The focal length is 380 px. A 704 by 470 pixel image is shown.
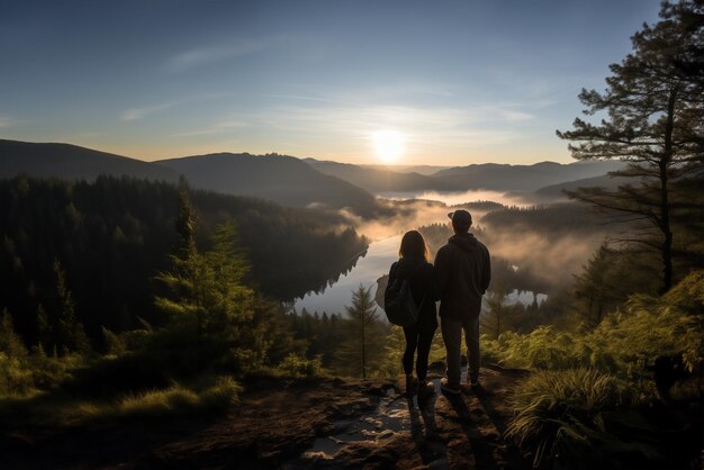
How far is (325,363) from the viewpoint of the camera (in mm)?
53812

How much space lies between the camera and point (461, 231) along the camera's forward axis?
222 inches

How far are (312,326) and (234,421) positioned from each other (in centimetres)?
6310

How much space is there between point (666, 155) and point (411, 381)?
1254 cm

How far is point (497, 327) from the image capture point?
82.4 feet

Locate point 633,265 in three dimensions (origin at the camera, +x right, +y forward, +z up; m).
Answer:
(12.22, 16.41, -1.34)

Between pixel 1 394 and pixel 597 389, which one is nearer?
pixel 597 389

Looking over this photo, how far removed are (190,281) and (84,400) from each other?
225 inches

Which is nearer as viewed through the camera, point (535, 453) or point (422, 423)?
point (535, 453)

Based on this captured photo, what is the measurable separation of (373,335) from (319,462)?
23703mm

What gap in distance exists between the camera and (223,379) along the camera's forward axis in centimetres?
730

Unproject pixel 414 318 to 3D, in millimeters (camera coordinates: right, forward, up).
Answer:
(891, 5402, -1197)

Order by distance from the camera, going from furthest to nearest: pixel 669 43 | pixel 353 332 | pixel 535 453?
pixel 353 332 > pixel 669 43 > pixel 535 453

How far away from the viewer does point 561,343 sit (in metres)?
7.44

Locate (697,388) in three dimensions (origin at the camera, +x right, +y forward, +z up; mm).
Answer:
(4250, 4648, -1886)

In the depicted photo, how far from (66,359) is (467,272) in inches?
400

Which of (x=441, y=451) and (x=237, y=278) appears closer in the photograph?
(x=441, y=451)

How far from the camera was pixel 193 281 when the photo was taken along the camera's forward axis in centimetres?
1197

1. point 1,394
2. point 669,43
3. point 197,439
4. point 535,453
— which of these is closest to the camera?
point 535,453

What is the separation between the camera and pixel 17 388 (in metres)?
6.90

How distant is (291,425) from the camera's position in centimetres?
549

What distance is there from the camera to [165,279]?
467 inches

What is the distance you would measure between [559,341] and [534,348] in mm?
715
